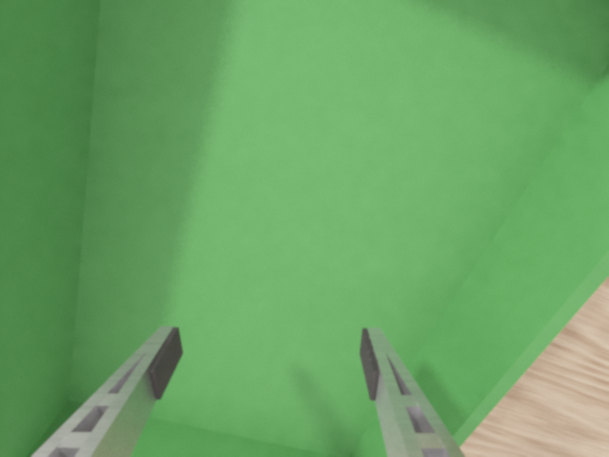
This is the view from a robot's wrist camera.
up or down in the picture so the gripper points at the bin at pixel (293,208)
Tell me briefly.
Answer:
Nudge it up.
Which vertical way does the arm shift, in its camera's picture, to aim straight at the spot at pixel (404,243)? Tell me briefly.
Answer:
Up, in the camera frame.
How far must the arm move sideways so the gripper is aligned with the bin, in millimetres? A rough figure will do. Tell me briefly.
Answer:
7 mm right, more or less.
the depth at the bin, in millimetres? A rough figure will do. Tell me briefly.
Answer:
Depth: 144 mm.
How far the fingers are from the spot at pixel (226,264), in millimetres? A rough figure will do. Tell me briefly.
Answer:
Looks like 62 mm.
